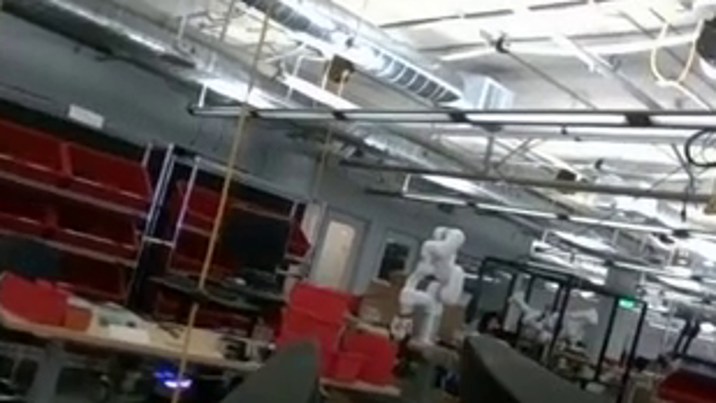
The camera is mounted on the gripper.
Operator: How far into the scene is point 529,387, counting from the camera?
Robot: 0.09 meters.
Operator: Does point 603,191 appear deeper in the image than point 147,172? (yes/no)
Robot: Yes.
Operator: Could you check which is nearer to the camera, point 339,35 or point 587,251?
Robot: Point 339,35.
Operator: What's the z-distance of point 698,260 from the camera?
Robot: 5.26 meters.
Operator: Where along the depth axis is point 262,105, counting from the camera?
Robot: 5.18 meters.
